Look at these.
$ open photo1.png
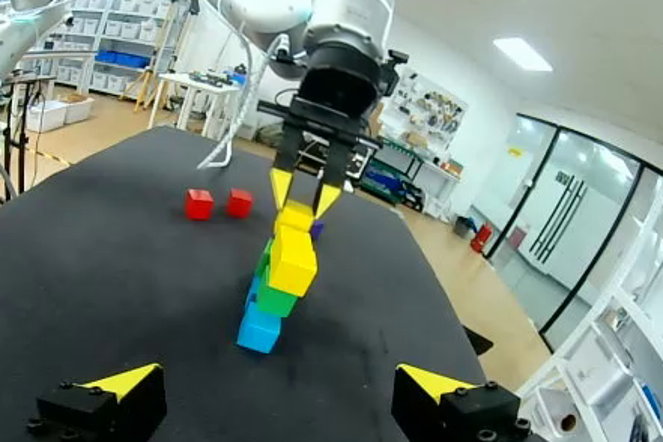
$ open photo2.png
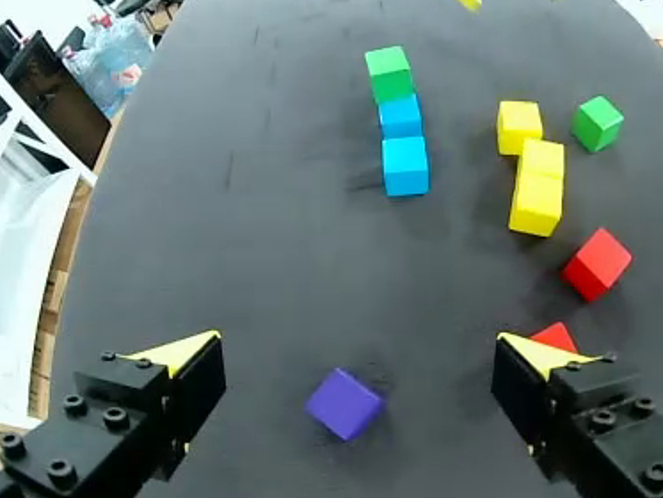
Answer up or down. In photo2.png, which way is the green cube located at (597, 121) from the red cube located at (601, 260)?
up
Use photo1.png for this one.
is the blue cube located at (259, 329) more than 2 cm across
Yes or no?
yes
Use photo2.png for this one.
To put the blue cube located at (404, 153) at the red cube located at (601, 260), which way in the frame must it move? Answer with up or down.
down
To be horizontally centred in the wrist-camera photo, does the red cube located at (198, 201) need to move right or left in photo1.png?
right
